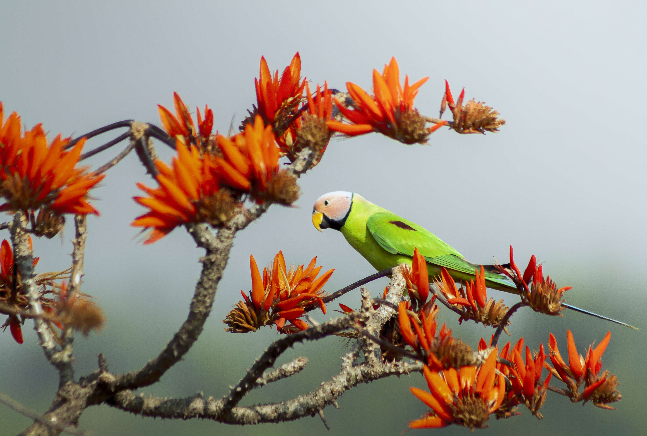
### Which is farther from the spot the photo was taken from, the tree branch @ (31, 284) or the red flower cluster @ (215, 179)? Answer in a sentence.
For the tree branch @ (31, 284) versus the red flower cluster @ (215, 179), the deeper object is the tree branch.

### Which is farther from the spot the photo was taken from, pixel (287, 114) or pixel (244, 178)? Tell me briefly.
For pixel (287, 114) versus pixel (244, 178), the deeper object is pixel (287, 114).

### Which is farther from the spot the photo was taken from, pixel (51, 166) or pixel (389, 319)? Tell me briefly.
For pixel (51, 166) versus pixel (389, 319), the deeper object is pixel (389, 319).

